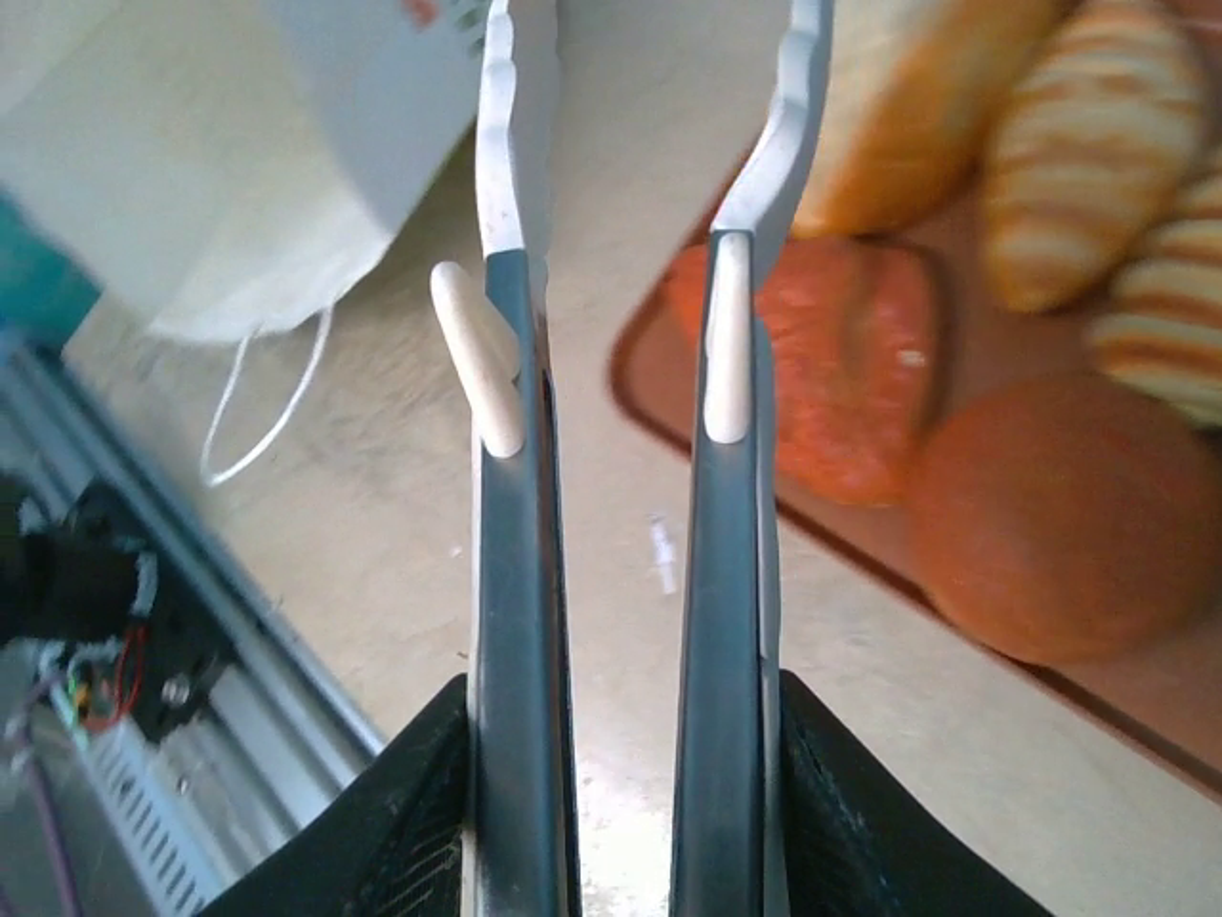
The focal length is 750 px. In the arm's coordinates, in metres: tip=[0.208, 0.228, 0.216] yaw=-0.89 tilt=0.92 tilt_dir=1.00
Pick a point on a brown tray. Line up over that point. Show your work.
Brown tray: pixel (1156, 696)
Going straight down, the gripper lands at: (622, 709)
Error right in the picture ~ 0.099 m
Error up in the picture ~ 0.009 m
Picture right, in the arm's axes = (cos(yaw), sin(yaw)) = (cos(-0.89), sin(-0.89)) = (0.629, -0.777)
Picture up, in the arm's axes = (-sin(yaw), cos(yaw)) = (0.777, 0.629)
Move = error right * picture right + error up * picture up = 0.099 * (0.629, -0.777) + 0.009 * (0.777, 0.629) = (0.069, -0.071) m
New position = tip + move = (0.208, 0.228) + (0.069, -0.071) = (0.277, 0.157) m
Distance to move = sqrt(0.069**2 + (-0.071)**2) = 0.099 m
Already lined up (within 0.02 m)? 0.099 >= 0.02, so no
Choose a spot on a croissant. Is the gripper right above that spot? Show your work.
Croissant: pixel (1096, 142)
Going straight down, the gripper lands at: (622, 709)
Error right in the picture ~ 0.114 m
Error up in the picture ~ 0.191 m
Picture right, in the arm's axes = (cos(yaw), sin(yaw)) = (cos(-0.89), sin(-0.89)) = (0.629, -0.777)
Picture up, in the arm's axes = (-sin(yaw), cos(yaw)) = (0.777, 0.629)
Move = error right * picture right + error up * picture up = 0.114 * (0.629, -0.777) + 0.191 * (0.777, 0.629) = (0.220, 0.032) m
New position = tip + move = (0.208, 0.228) + (0.220, 0.032) = (0.428, 0.260) m
Distance to move = sqrt(0.220**2 + 0.032**2) = 0.222 m
Lined up (within 0.02 m)? 0.222 >= 0.02, so no
